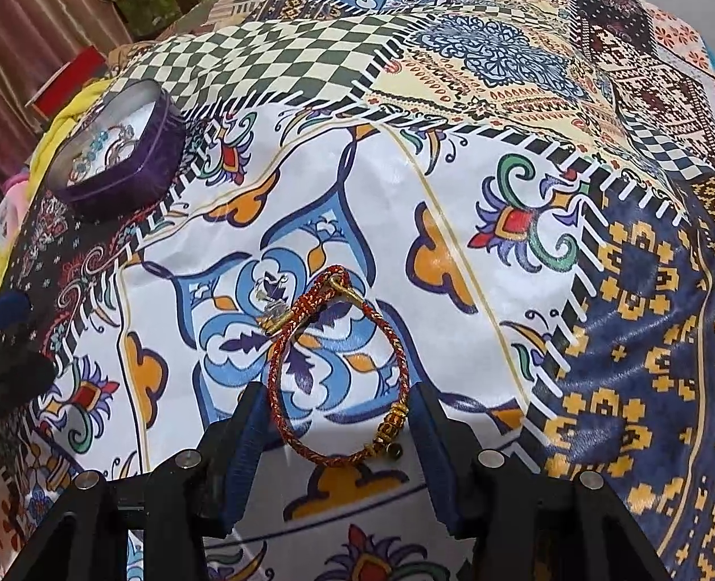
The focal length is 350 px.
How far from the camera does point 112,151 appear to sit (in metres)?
0.17

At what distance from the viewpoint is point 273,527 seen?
9.7 cm

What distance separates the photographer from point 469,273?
12.3cm

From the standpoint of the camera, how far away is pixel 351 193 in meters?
0.13

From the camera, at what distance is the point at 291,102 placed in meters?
0.15

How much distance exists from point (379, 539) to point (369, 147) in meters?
0.14

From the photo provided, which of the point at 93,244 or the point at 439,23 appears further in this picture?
the point at 439,23

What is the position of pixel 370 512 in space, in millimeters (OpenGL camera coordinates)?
(5, -73, -99)

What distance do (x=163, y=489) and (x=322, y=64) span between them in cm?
19.6

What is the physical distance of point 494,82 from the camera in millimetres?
157

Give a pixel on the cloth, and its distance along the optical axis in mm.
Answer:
[460,203], 125 mm

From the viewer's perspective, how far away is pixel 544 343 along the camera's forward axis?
115 millimetres

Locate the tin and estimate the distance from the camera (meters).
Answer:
[130,180], 0.150 meters

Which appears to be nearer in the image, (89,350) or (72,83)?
(89,350)

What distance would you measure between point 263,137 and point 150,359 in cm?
11.2

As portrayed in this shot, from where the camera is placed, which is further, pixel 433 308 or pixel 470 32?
pixel 470 32

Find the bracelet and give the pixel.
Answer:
(332, 368)

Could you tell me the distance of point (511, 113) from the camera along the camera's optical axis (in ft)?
0.47

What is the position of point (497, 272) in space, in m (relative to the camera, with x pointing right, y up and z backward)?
(0.051, 0.007, -0.121)

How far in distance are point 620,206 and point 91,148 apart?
11.83 inches
